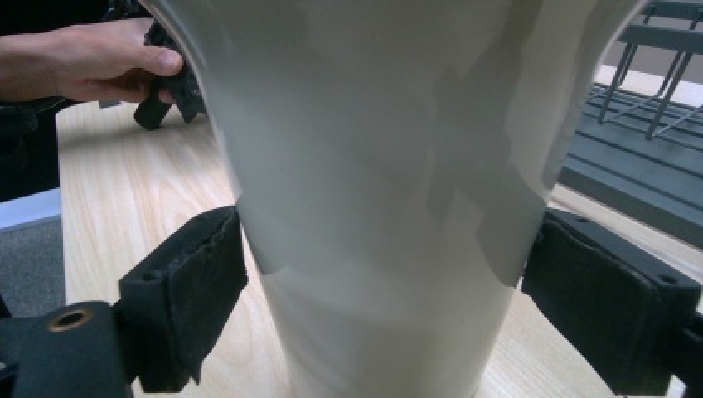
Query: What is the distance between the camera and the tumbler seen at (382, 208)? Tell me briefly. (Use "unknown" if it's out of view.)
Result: Close to 0.054 m.
